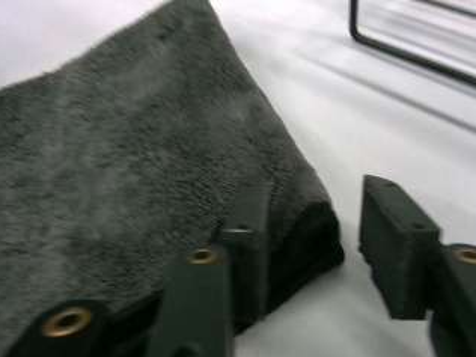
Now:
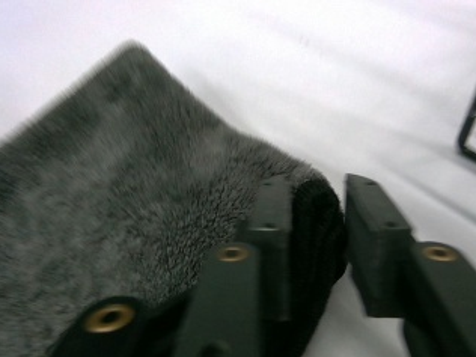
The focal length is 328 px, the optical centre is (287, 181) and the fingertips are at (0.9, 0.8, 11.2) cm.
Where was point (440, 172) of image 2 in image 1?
[339, 54]
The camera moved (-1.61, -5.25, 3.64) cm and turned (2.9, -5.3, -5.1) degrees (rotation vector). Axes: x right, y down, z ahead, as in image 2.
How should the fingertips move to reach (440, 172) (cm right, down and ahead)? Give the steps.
Match in image 1: (339, 54)
Lens distortion: small
Without the rotation = (339, 54) rotated by (-2.9, 5.3, 5.1) degrees = (380, 77)
Parallax in y = 77 - 172 = -95 px
Pixels from centre = 77 - 181 = -104 px
Depth = (focal length * move down - pixels from centre * move ahead) / parallax = (328 * (-5.25) - (-104) * 3.64) / (-95) = (-1722 - (-378.56)) / (-95) = -1343.44 / (-95) = 14.1 cm
Right of the camera = (x - centre x) * depth / focal length = (440 - 287) * 14.1 / 328 = 6.6 cm
Down from the camera = (y - centre y) * depth / focal length = (172 - 181) * 14.1 / 328 = -0.4 cm
From the fingertips = (right, down, depth) - fingertips = (6.6, -0.4, 14.1) - (0.9, 0.8, 11.2) = (5.7, -1.2, 2.9) cm
Would the fingertips close on that exact spot? no
